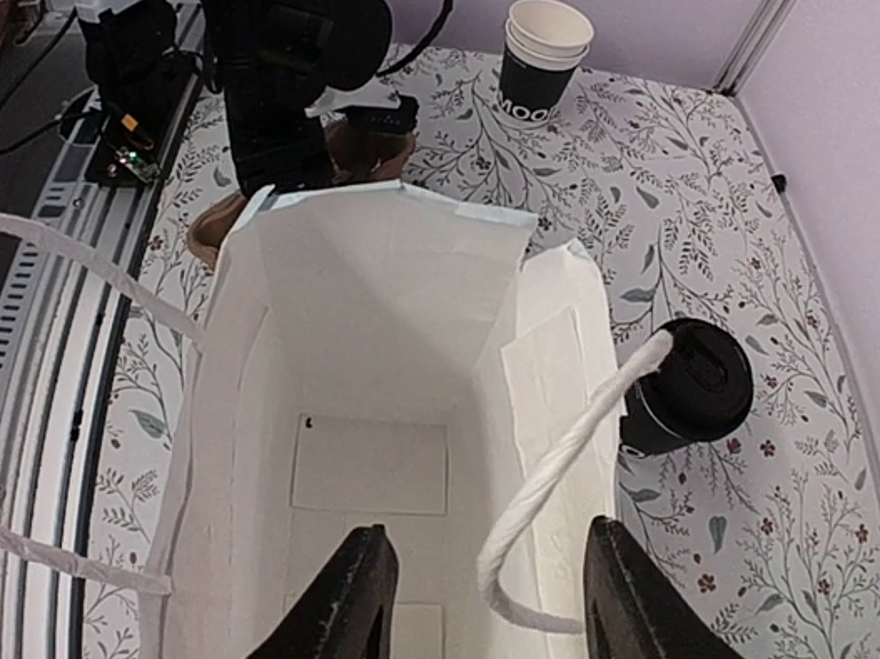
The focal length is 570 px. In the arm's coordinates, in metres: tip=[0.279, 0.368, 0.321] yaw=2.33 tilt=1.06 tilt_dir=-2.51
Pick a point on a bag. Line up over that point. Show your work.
Bag: at (403, 377)
Spot straight below the gripper: (391, 586)
Gap right in the image ~ -0.001 m
Gap up in the image ~ 0.125 m
Image right, in the arm's axes = (cos(yaw), sin(yaw)) = (cos(2.33), sin(2.33)) = (-0.688, 0.725)
Image up, in the arm's axes = (-sin(yaw), cos(yaw)) = (-0.725, -0.688)
Move = gap right * image right + gap up * image up = -0.001 * (-0.688, 0.725) + 0.125 * (-0.725, -0.688) = (-0.090, -0.087) m
Target = tip + move = (0.279, 0.368) + (-0.090, -0.087) = (0.189, 0.281) m
Length of the move = sqrt((-0.090)**2 + (-0.087)**2) = 0.125 m
Lined up already (within 0.02 m)? 0.125 >= 0.02, so no
